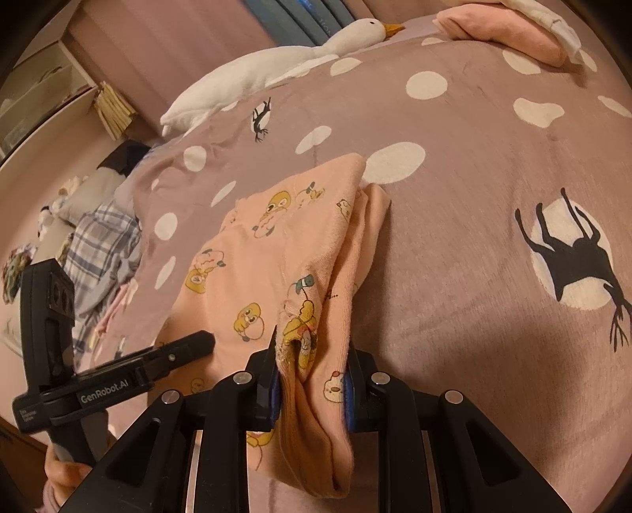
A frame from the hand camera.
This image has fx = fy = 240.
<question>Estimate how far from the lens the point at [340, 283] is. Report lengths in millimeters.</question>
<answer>It's about 108 mm away.</answer>
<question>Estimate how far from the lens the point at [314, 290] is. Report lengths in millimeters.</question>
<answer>It's about 101 mm away.</answer>
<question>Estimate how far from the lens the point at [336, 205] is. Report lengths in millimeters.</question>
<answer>It's about 130 mm away.</answer>
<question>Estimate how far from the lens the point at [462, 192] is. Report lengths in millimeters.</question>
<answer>It's about 135 mm away.</answer>
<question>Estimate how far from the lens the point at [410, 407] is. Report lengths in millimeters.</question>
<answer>It's about 62 mm away.</answer>
